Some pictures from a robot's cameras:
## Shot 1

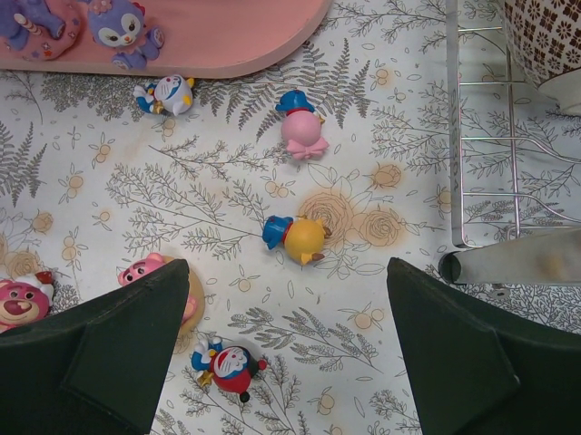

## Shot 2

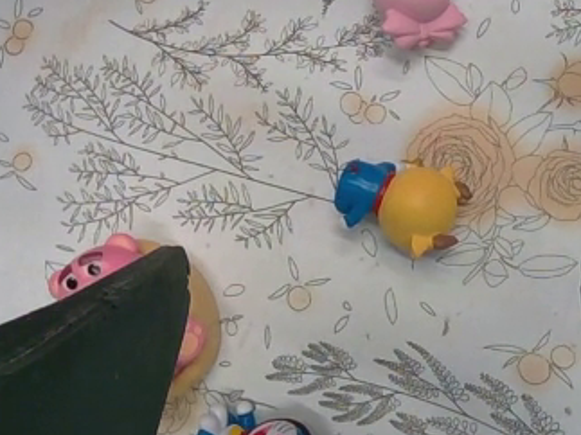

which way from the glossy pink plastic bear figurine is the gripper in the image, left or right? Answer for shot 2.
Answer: right
